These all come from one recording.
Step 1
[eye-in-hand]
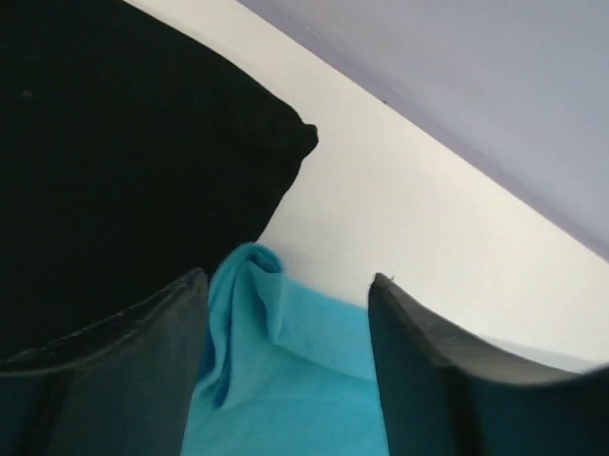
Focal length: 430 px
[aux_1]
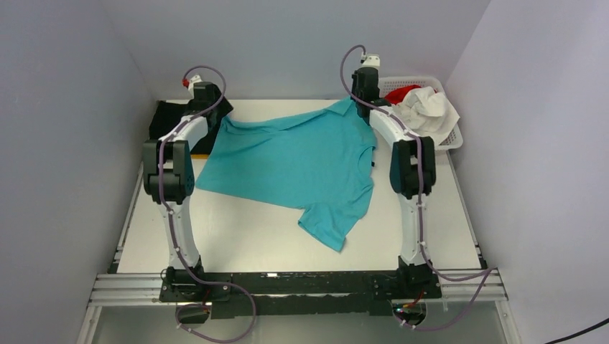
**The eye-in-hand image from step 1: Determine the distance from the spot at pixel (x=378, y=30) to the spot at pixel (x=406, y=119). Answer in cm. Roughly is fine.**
About 7 centimetres

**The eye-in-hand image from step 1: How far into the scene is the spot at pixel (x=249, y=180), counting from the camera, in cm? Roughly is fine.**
About 19 centimetres

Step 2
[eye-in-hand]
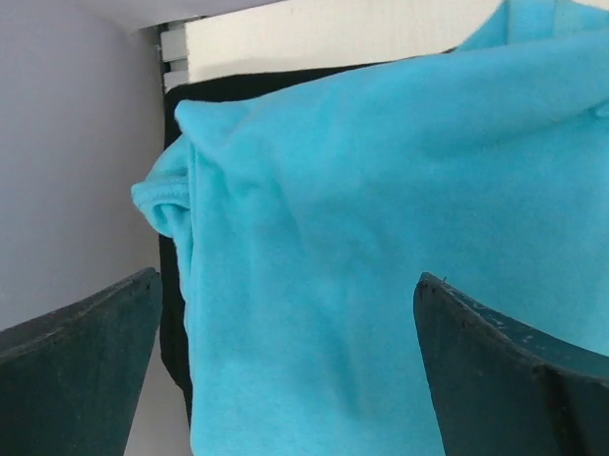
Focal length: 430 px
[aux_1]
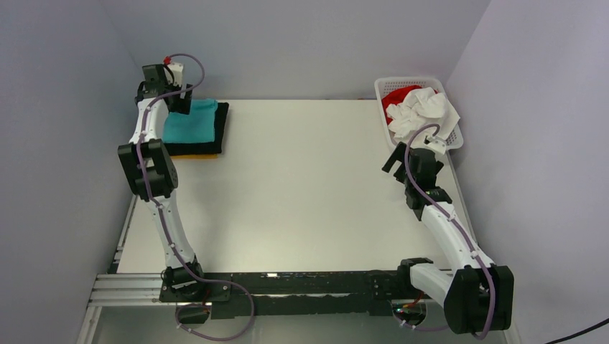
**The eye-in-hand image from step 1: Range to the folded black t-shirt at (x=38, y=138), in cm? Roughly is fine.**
About 16 centimetres

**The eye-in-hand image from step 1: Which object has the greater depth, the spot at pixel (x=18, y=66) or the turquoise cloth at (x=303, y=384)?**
The turquoise cloth at (x=303, y=384)

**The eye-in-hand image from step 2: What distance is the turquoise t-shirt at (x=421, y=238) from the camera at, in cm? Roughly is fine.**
About 19 centimetres

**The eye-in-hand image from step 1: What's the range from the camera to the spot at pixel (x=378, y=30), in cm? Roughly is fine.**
About 23 centimetres

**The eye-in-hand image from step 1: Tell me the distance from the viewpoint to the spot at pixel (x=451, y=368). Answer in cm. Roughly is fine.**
About 7 centimetres

